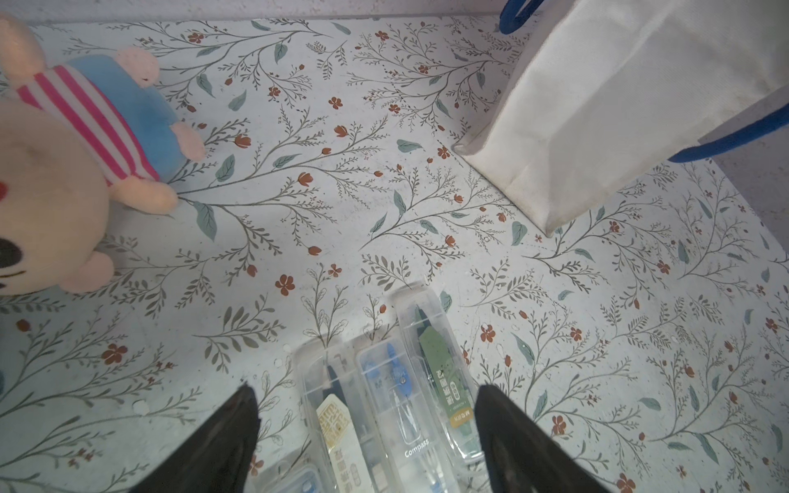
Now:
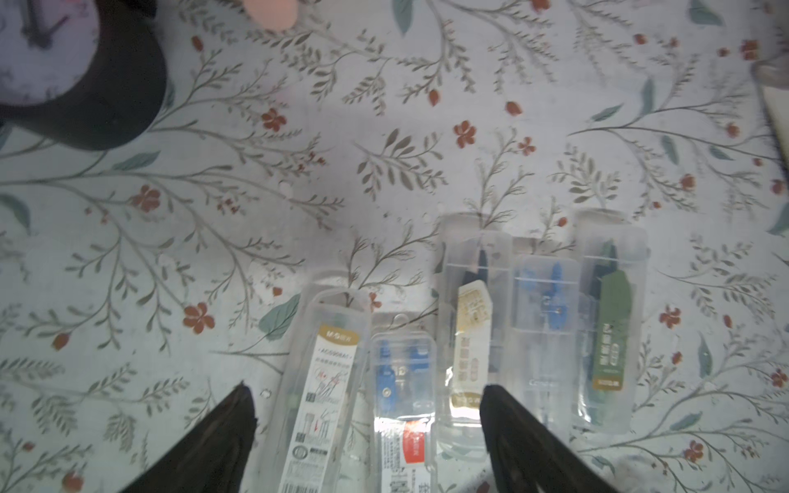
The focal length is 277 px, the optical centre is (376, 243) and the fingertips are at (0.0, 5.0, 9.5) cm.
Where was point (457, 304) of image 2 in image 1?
[320, 425]
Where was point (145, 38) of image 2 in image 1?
out of view
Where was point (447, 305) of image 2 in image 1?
[314, 430]
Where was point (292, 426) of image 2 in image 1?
out of view
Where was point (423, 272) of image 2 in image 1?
[292, 409]
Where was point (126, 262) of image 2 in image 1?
out of view
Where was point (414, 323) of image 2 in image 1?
[299, 460]
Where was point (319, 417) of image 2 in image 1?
out of view
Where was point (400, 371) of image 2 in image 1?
out of view
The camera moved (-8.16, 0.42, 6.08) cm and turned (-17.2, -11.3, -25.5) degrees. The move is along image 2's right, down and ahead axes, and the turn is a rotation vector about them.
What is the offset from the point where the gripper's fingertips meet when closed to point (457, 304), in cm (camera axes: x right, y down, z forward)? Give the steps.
In image 1: (320, 425)
Lens distortion: small
Corrected for the turn = (320, 425) rotated by (17.2, 11.3, 25.5) degrees = (332, 298)
Parallax in x = 332 - 457 = -125 px
Pixels from centre = 332 - 376 = -44 px
Depth = (focal length * move right - pixels from centre * move ahead) / parallax = (277 * (-8.16) - (-44) * 6.08) / (-125) = (-2260.32 - (-267.52)) / (-125) = -1992.8 / (-125) = 15.9 cm
Right of the camera: about 4.7 cm
Down from the camera: about 3.3 cm
Offset = (right, down, depth) - fingertips = (4.7, 3.3, 15.9) - (0.0, 5.0, 9.5) = (4.7, -1.7, 6.4) cm
Between the fingers? no
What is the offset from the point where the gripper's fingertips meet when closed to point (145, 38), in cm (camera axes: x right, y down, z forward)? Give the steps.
In image 1: out of view, so can't triangulate
Depth: about 16.1 cm
Right of the camera: about -13.4 cm
Down from the camera: about -11.2 cm
Offset = (right, down, depth) - fingertips = (-13.4, -11.2, 16.1) - (0.0, 5.0, 9.5) = (-13.4, -16.2, 6.6) cm
Between the fingers? no
